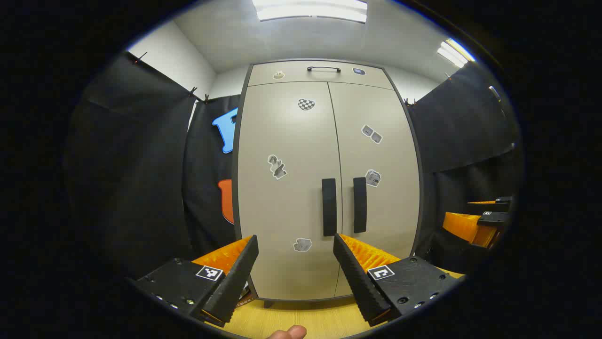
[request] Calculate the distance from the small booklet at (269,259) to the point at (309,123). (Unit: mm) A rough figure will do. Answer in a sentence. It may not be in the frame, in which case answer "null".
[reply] null
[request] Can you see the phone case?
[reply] nope
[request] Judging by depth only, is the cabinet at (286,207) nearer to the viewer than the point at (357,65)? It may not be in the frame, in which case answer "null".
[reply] yep
